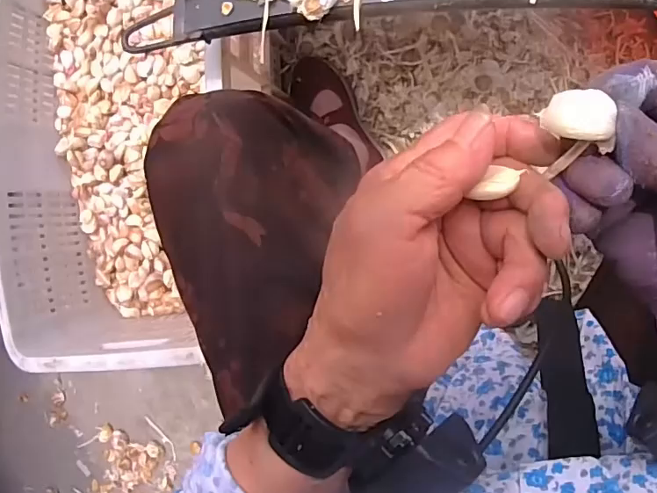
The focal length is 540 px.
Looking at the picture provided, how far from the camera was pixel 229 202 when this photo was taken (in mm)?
346

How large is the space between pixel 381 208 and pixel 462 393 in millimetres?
200

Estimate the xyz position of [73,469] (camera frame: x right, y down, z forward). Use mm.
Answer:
(-559, 444, 968)

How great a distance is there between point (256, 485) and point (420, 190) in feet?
0.503

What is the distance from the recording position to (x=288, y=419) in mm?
219

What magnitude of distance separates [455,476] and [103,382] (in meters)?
0.880

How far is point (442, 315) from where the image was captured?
216 mm

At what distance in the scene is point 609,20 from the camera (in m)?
0.710

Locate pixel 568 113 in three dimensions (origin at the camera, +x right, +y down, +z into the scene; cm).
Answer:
(8.4, -4.9, 17.6)

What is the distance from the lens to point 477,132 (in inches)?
7.40

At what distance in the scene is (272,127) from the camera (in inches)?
14.79

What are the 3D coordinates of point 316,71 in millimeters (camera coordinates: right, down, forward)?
(-25, -257, 779)

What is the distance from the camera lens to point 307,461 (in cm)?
22.4

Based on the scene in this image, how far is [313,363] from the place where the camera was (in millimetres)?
213

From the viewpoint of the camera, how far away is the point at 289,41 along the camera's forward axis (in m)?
0.795
